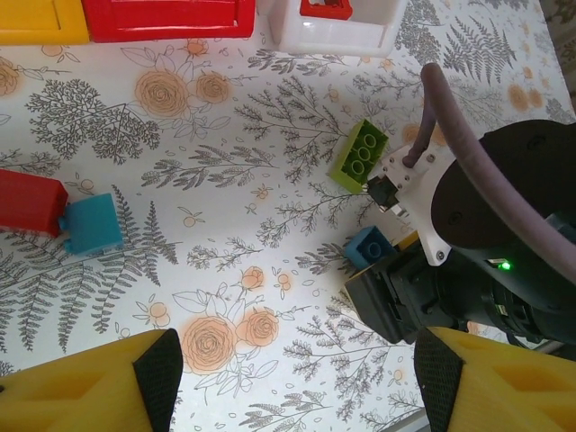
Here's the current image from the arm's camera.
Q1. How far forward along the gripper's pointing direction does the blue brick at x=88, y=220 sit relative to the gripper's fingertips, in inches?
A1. 4.8 in.

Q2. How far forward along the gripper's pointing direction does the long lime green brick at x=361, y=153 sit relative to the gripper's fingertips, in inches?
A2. 9.8 in.

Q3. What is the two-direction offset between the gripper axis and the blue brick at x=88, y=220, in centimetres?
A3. Left 12.6 cm / down 2.3 cm.

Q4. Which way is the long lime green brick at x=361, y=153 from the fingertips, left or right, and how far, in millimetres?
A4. Right 63 mm.

